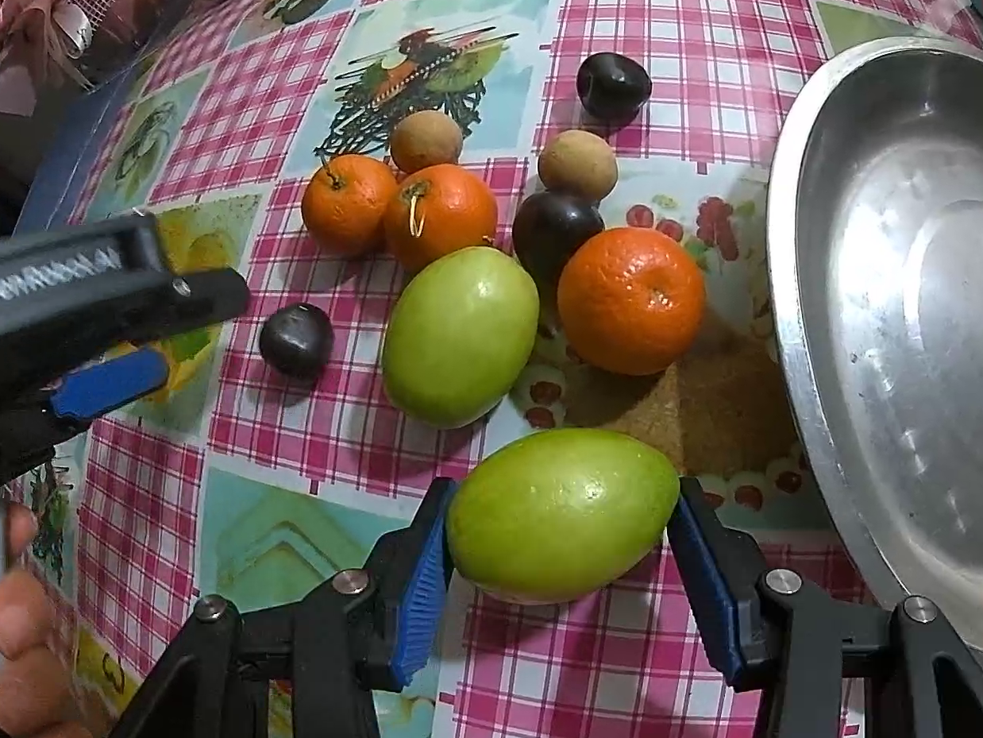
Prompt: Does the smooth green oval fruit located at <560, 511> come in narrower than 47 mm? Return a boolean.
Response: true

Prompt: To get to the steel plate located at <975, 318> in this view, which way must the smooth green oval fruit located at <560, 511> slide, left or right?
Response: right

